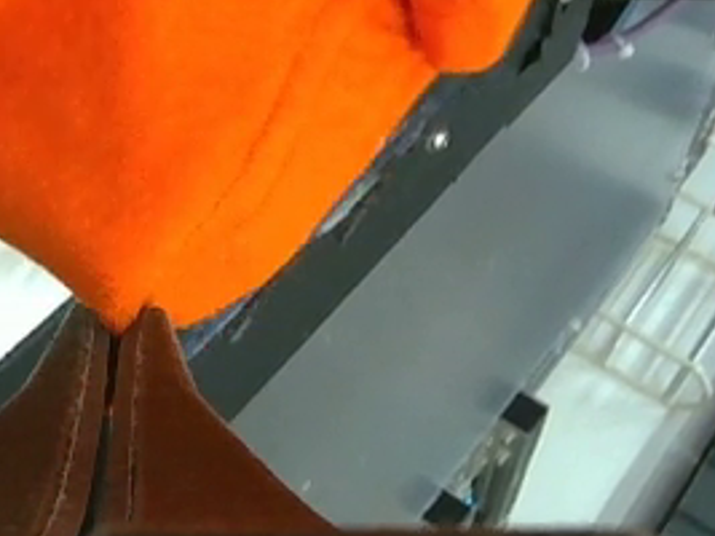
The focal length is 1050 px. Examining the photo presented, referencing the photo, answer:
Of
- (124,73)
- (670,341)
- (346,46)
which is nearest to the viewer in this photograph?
(124,73)

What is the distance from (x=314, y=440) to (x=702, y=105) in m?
0.583

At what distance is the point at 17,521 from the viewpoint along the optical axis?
73 millimetres

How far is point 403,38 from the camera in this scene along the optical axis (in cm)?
21.1

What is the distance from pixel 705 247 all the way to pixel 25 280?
286.7 centimetres

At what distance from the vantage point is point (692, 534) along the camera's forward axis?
101.32 inches

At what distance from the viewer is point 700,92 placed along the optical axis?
88.2 centimetres

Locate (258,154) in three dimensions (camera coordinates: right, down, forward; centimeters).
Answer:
(-1.7, -1.9, 17.5)

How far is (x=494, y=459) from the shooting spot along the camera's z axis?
2.909ft

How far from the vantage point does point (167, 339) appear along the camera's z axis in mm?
126

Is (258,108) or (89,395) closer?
(89,395)

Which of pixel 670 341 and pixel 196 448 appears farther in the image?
pixel 670 341

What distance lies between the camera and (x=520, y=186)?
1.862ft

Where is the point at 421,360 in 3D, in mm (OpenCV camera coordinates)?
(32, 48, 573)

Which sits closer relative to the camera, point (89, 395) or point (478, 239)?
point (89, 395)

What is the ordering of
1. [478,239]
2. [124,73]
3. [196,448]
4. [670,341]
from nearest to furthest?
[196,448] < [124,73] < [478,239] < [670,341]

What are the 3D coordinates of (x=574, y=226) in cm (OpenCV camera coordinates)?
(14.0, -2.9, 73.0)

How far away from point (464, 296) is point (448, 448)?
8.08 inches

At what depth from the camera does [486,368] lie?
0.727 m

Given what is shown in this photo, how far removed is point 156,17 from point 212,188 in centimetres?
3.0

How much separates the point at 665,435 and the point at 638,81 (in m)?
2.161

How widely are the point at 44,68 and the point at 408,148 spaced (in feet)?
0.831

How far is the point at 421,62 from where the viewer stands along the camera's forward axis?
218 millimetres
